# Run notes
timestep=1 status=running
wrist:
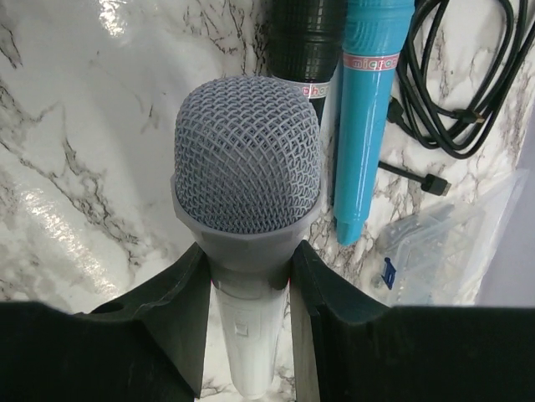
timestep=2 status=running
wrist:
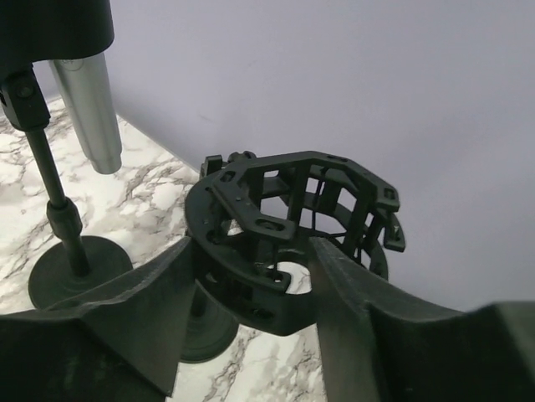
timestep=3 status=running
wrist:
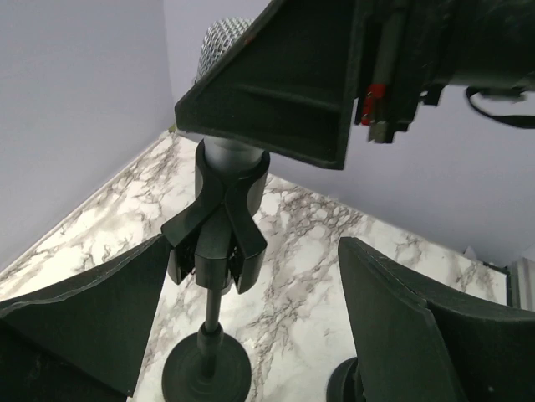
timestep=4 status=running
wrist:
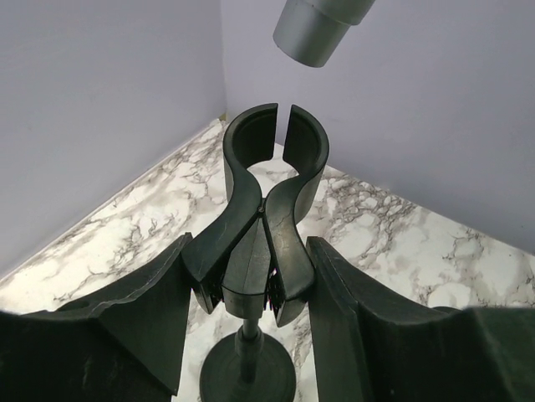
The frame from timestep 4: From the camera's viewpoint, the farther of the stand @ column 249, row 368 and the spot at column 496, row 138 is the spot at column 496, row 138.
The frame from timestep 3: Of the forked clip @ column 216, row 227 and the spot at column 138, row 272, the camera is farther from the forked clip @ column 216, row 227.
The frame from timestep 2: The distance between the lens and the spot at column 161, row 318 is 9.8 centimetres.
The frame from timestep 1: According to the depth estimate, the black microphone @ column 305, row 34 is 17.7 centimetres from the camera.
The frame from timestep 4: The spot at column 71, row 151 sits 46.8 centimetres from the camera.
